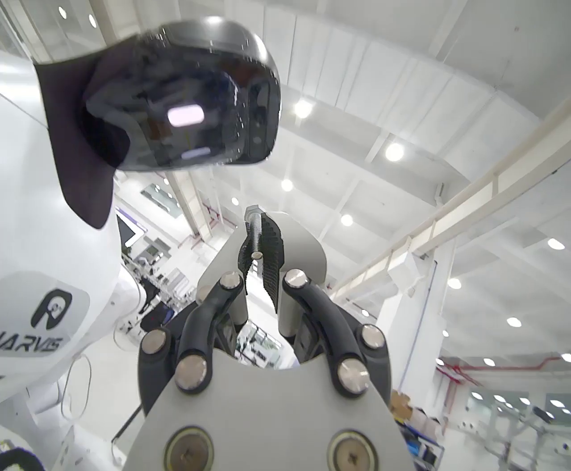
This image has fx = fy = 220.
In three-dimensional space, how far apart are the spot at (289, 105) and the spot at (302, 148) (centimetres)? 83.6 cm
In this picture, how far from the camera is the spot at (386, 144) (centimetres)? 388.9 cm
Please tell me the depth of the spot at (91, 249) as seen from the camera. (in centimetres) 18.9 cm
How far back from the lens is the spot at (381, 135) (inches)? 143.8 in
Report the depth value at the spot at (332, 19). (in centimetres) 266.0 cm
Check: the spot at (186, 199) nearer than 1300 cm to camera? yes
